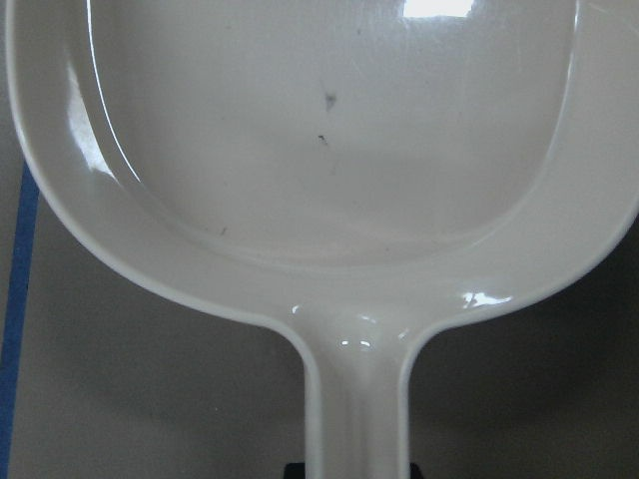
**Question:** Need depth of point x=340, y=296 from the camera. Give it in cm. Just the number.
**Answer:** 17

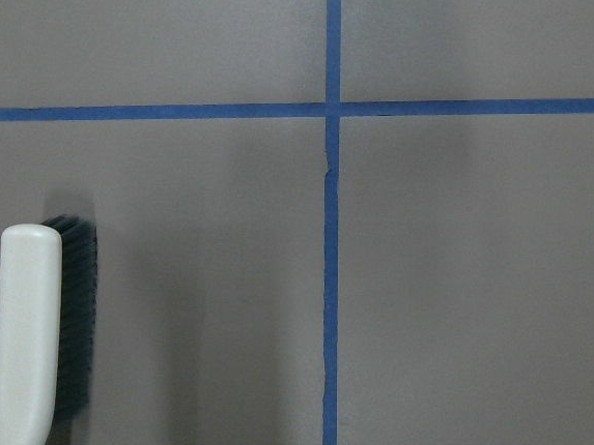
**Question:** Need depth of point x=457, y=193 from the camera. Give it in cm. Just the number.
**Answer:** 33

